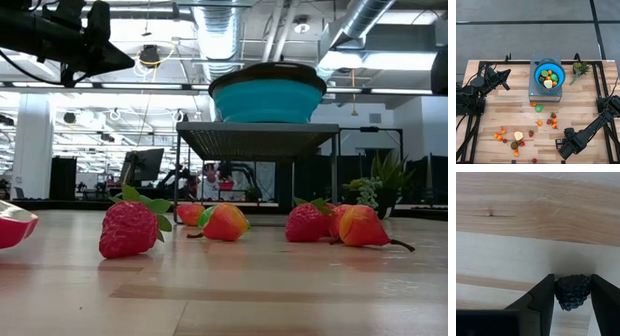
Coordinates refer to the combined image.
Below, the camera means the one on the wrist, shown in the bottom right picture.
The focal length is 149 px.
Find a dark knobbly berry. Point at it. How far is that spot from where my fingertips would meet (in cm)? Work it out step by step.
Where the fingertips would meet: at (573, 279), depth ≈ 10.9 cm
Dark knobbly berry: at (572, 291), depth ≈ 9.7 cm
Forward = object depth - fingertip depth = 9.7 - 10.9 = -1.2 cm
Right of the fingertips ≈ -0.2 cm
Down from the fingertips ≈ 0.6 cm
Straight-line distance = √(forward² + right² + down²) = √((-1.2)² + (-0.2)² + 0.6²) = 1.4 cm
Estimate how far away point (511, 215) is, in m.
0.097
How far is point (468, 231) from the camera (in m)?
0.103
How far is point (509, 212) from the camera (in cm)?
9.7
